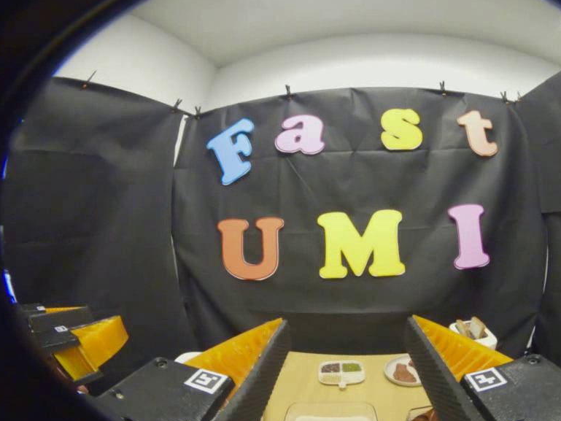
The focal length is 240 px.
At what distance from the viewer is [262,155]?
113.6cm

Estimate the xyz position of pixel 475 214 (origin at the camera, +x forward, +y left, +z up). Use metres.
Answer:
(0.753, -0.830, -0.002)

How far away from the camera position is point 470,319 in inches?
25.78

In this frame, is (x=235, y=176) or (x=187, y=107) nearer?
(x=235, y=176)

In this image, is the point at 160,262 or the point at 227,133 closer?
the point at 160,262

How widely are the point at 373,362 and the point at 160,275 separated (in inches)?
40.36

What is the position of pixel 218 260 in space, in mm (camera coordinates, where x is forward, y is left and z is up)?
(1088, 311, -260)

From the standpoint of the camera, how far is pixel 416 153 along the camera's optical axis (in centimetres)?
92.7

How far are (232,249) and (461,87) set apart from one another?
5.737ft

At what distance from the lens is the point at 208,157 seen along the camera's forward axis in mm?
1210

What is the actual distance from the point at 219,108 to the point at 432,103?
1.234m

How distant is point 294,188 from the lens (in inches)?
42.20

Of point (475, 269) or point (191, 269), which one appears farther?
point (191, 269)

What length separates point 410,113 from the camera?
0.982 meters

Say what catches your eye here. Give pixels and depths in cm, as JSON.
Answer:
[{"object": "divided dish", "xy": [341, 372], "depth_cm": 61.6}]

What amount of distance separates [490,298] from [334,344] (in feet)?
2.487

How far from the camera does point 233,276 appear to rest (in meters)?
1.048

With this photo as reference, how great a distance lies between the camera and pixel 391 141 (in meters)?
0.982
